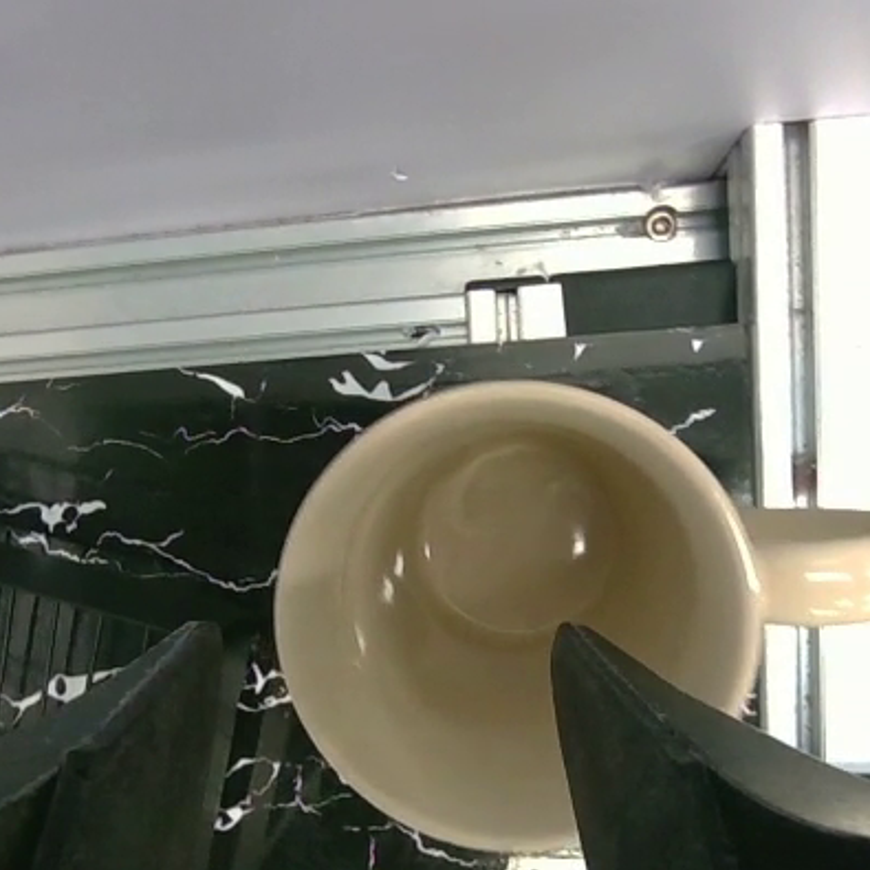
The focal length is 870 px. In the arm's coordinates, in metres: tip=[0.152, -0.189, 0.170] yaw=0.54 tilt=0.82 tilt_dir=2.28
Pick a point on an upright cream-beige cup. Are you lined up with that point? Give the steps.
Upright cream-beige cup: pixel (518, 593)
Spot straight below the gripper: (467, 563)
Gap right in the image: about 0.017 m
Gap up in the image: about -0.010 m
Image right, in the arm's axes = (cos(yaw), sin(yaw)) = (cos(0.54), sin(0.54)) = (0.858, 0.514)
Image up, in the arm's axes = (-sin(yaw), cos(yaw)) = (-0.514, 0.858)
Move = gap right * image right + gap up * image up = 0.017 * (0.858, 0.514) + (-0.010) * (-0.514, 0.858) = (0.020, 0.000) m
New position = tip + move = (0.152, -0.189) + (0.020, 0.000) = (0.172, -0.189) m
Length of the move = sqrt(0.020^2 + 0.000^2) = 0.02000 m
Lined up (within 0.02 m)? 0.02000 >= 0.02, so no
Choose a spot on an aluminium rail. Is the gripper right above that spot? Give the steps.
Aluminium rail: pixel (234, 285)
Spot straight below the gripper: (467, 563)
Gap right in the image: about -0.095 m
Gap up in the image: about 0.106 m
Image right, in the arm's axes = (cos(yaw), sin(yaw)) = (cos(0.54), sin(0.54)) = (0.858, 0.514)
Image up, in the arm's axes = (-sin(yaw), cos(yaw)) = (-0.514, 0.858)
Move = gap right * image right + gap up * image up = -0.095 * (0.858, 0.514) + 0.106 * (-0.514, 0.858) = (-0.136, 0.042) m
New position = tip + move = (0.152, -0.189) + (-0.136, 0.042) = (0.016, -0.147) m
Length of the move = sqrt((-0.136)^2 + 0.042^2) = 0.142 m
Lined up (within 0.02 m)? 0.142 >= 0.02, so no
